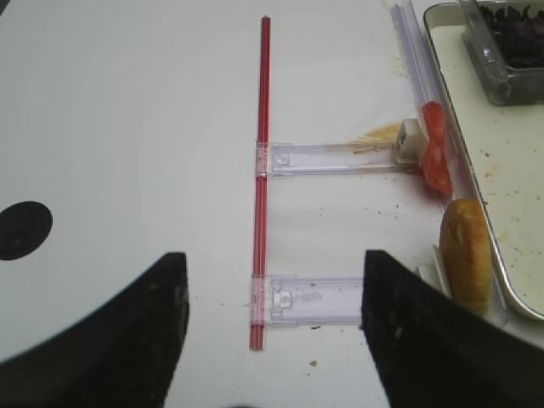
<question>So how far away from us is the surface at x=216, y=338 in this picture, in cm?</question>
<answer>Maybe 32.1 cm.</answer>
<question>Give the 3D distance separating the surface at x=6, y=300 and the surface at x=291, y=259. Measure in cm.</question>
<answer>~24.0 cm</answer>
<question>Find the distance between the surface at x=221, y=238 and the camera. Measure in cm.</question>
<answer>Its depth is about 36.7 cm.</answer>
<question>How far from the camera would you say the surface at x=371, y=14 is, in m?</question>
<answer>I'd say 0.528 m.</answer>
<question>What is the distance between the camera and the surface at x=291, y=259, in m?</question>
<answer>Its depth is about 0.352 m.</answer>
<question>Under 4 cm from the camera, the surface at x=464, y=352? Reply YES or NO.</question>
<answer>NO.</answer>
